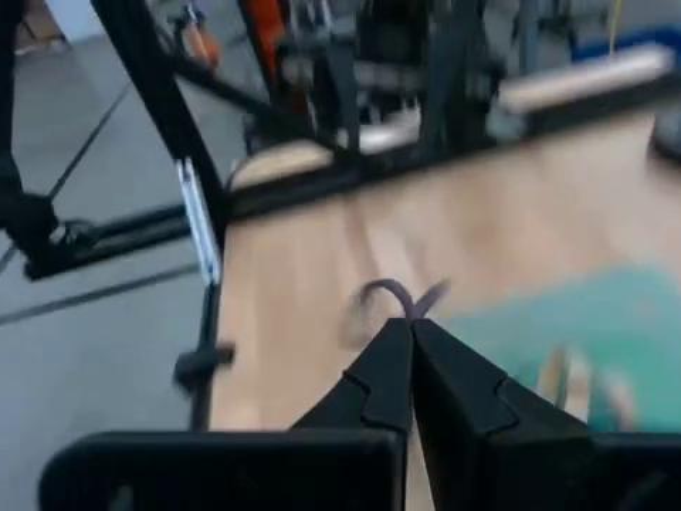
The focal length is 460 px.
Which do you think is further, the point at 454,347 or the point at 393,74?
the point at 393,74

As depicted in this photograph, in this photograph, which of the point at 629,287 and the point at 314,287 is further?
the point at 314,287

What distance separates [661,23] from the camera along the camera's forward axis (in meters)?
2.601

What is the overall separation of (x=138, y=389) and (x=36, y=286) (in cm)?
103.4

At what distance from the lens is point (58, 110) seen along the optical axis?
407.9 centimetres

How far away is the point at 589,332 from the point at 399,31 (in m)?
0.293

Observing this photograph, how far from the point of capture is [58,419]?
1556 mm

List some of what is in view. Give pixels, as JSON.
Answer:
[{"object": "thin dark band", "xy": [399, 293]}]

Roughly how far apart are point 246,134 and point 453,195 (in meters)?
2.373

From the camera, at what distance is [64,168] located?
311.2 cm

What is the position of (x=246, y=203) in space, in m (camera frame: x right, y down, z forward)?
(-0.129, -0.071, 0.640)

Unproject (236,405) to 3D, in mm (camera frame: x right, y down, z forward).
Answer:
(-93, 134, 415)

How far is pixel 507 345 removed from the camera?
0.389 metres

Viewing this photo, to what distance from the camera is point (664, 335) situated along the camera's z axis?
14.17 inches

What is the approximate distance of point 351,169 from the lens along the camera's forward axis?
2.093 ft

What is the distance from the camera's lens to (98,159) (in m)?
3.139

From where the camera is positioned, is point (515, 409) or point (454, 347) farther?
point (454, 347)

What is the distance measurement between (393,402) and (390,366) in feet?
0.042
